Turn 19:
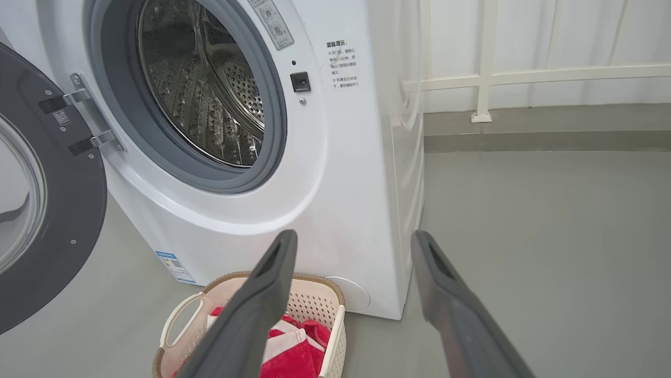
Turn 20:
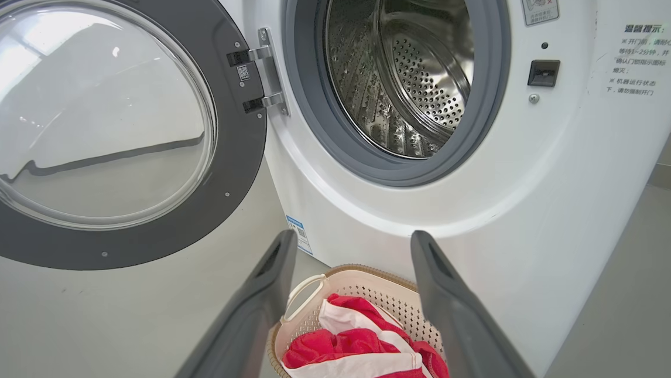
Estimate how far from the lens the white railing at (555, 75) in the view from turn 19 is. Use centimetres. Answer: Approximately 95.4cm
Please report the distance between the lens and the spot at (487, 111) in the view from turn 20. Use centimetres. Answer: Approximately 29.5cm
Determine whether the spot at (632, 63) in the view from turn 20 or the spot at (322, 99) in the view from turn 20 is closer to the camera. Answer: The spot at (632, 63) in the view from turn 20
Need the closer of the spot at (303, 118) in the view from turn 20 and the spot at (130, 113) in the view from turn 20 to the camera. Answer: The spot at (130, 113) in the view from turn 20
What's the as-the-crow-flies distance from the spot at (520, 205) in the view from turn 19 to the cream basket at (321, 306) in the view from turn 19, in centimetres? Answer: Approximately 62.8cm
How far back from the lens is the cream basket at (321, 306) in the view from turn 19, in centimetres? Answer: Approximately 52.6cm
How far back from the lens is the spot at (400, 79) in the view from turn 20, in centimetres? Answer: Approximately 63.9cm
